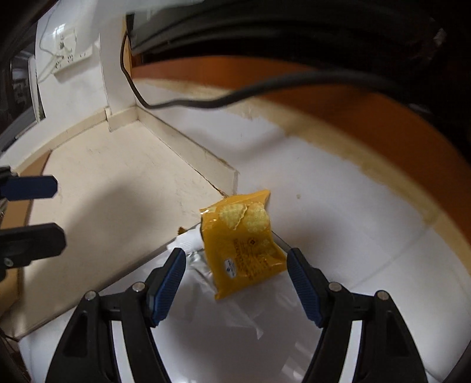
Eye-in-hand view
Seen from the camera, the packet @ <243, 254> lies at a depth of 13.2 cm.
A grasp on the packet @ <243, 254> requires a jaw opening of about 5.2 cm.
